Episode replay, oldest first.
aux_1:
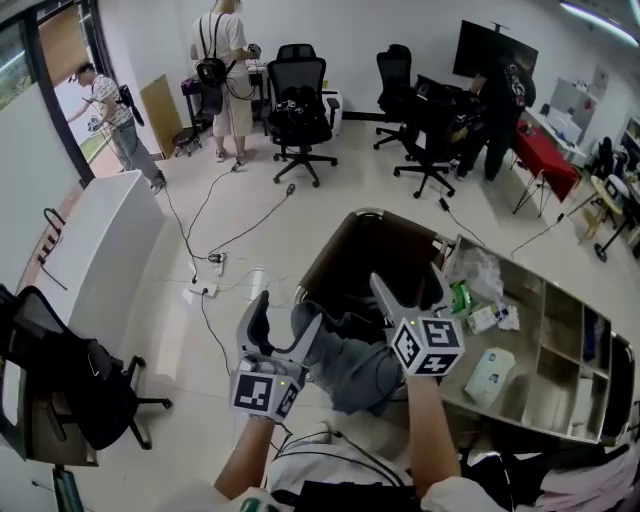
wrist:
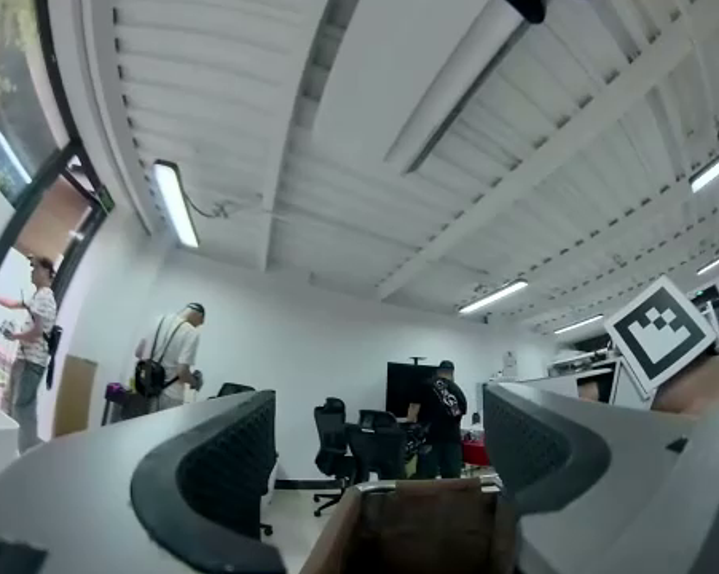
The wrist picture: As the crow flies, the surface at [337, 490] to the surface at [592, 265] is 16.1 ft.
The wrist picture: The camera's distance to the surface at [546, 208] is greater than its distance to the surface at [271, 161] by 1.0 ft.
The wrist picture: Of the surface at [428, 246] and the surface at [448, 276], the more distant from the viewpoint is the surface at [448, 276].
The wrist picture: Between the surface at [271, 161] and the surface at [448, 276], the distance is 9.2 ft.
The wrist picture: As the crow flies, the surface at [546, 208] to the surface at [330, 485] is 13.9 ft.
